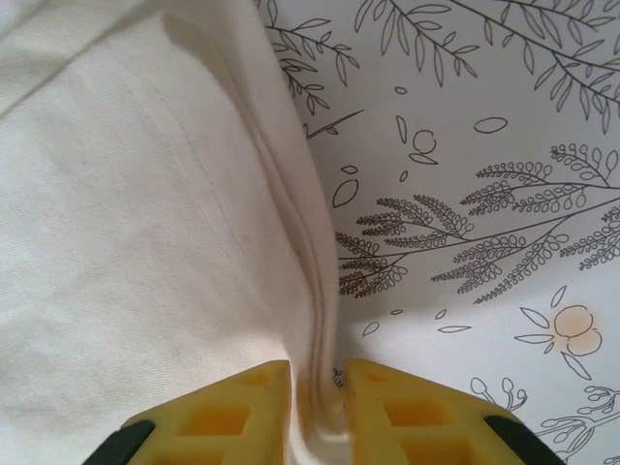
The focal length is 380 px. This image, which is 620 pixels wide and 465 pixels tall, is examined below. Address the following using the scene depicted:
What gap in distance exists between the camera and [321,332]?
0.102 metres

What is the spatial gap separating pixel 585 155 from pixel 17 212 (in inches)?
5.75

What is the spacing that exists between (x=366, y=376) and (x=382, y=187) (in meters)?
0.046

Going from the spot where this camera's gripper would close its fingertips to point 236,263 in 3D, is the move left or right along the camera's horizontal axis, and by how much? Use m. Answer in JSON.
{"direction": "left", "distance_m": 0.021}

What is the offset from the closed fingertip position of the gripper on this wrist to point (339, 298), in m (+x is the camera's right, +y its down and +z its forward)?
(0.006, -0.017, 0.013)

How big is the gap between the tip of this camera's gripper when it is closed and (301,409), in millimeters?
13

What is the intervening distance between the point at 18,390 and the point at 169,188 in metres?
0.076

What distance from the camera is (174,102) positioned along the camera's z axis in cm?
9.0

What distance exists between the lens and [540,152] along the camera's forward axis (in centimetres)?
9.4

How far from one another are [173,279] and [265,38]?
0.065 meters

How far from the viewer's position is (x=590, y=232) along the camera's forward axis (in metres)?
0.099

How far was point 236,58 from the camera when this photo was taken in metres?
0.088

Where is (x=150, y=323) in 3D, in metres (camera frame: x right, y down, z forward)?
(-0.044, 0.025, 0.103)

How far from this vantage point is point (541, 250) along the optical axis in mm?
101

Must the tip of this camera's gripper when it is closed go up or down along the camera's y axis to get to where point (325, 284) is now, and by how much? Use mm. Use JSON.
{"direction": "up", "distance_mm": 22}

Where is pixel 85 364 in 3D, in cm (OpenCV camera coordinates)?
(-6.5, 3.8, 10.7)

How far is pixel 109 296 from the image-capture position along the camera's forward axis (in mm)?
102

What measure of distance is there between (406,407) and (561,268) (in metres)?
0.063

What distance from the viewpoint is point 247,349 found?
105 millimetres

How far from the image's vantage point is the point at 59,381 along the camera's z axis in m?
0.108

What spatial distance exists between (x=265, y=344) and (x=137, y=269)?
40 mm

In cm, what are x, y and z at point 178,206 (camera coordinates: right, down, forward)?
(-3.4, -0.6, 9.6)
